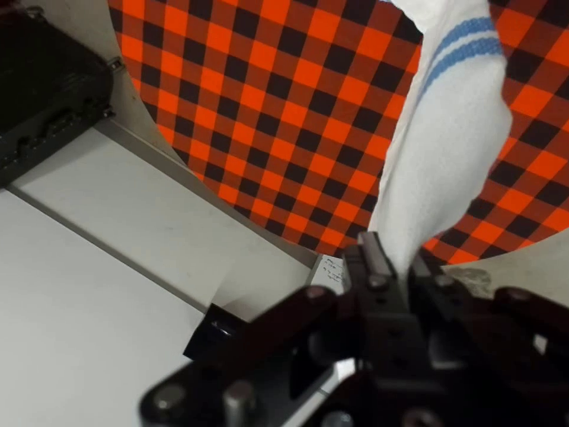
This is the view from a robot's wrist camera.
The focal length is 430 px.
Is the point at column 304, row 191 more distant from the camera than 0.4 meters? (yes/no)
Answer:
Yes.
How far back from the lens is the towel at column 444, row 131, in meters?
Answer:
Looking through the camera, the towel at column 444, row 131 is about 0.147 meters away.
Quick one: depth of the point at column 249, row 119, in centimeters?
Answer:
In this image, the depth of the point at column 249, row 119 is roughly 81.7 centimeters.
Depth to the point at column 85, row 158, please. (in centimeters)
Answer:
The point at column 85, row 158 appears at a camera distance of 181.0 centimeters.
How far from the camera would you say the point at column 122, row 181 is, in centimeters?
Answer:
The z-distance from the camera to the point at column 122, row 181 is 181.6 centimeters.
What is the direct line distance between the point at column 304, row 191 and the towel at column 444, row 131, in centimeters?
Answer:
Going straight from the point at column 304, row 191 to the towel at column 444, row 131 covers 72.4 centimeters.
